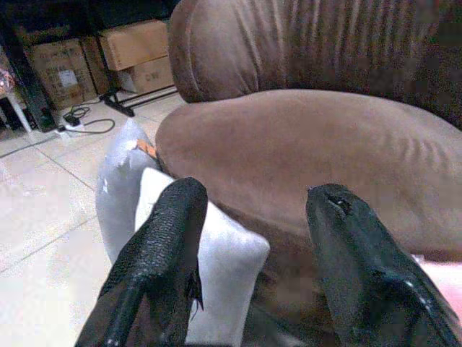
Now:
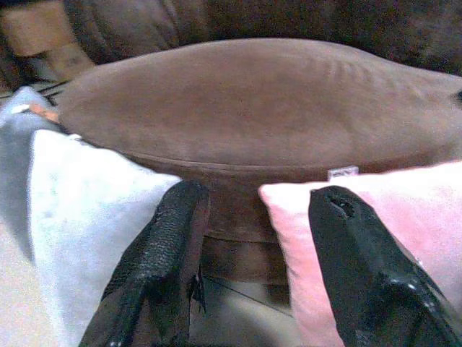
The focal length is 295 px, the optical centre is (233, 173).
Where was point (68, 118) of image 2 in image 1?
[167, 158]
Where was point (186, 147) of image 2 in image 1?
[269, 208]
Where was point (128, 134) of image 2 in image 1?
[219, 186]
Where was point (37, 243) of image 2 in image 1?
hidden
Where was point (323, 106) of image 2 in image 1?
[397, 190]
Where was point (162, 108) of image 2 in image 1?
[251, 168]
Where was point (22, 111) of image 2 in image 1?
[134, 148]
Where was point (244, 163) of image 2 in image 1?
hidden
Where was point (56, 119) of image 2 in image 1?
[154, 154]
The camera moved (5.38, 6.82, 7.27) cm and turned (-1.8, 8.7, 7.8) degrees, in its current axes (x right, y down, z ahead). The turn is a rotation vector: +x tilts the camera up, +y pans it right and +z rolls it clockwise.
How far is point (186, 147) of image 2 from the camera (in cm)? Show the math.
Match in image 1: (269, 208)
Lens distortion: small
With the camera's turn undone = (269, 208) rotated by (1.8, -8.7, -7.8) degrees = (228, 196)
Parallax in y = 196 − 147 = 49 px
Pixels from centre = 196 − 173 = 23 px
Depth = (focal length × move down − pixels from centre × move ahead) ÷ parallax = (295 × 6.82 − 23 × 7.27) ÷ 49 = (2011.9 − 167.21) ÷ 49 = 1844.69 ÷ 49 = 37.6 cm
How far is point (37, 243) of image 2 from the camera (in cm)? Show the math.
Match in image 1: hidden, so can't triangulate
Depth ≈ 38.3 cm
